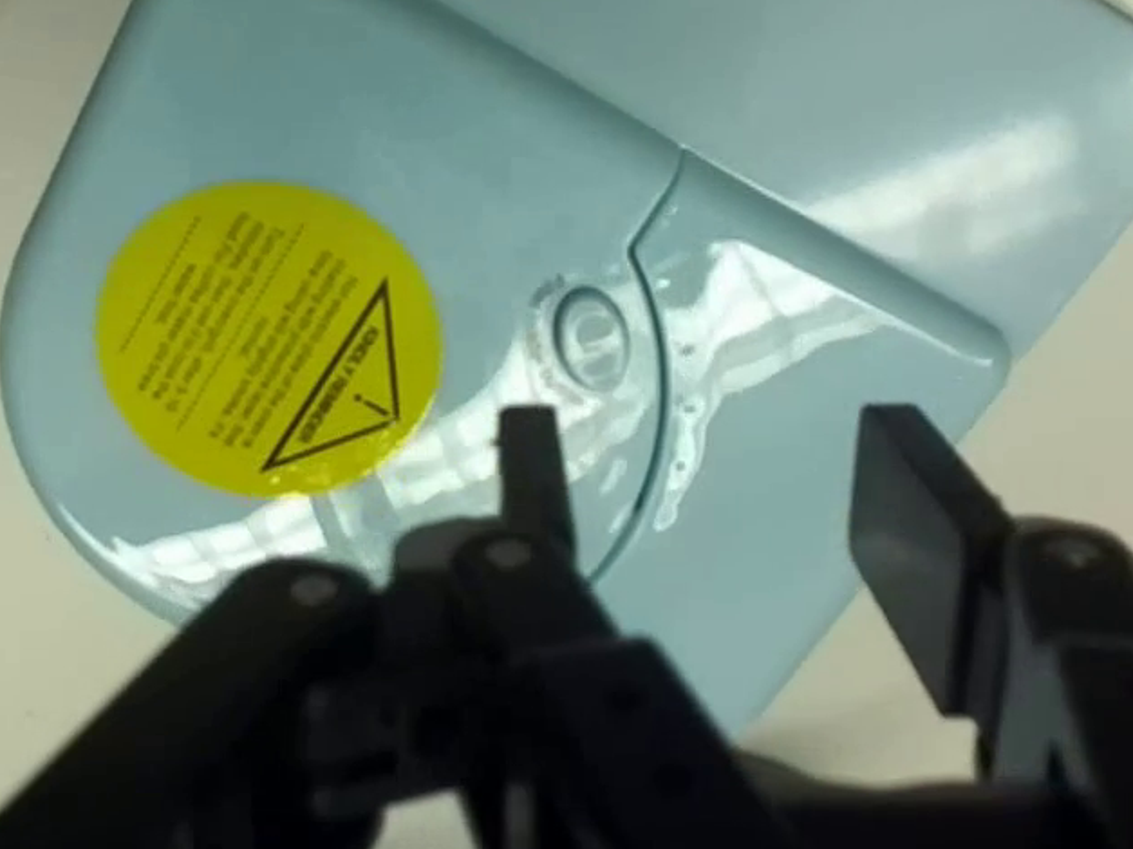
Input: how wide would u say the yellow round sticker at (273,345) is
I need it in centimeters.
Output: 6
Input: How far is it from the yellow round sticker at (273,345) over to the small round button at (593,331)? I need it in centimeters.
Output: 6
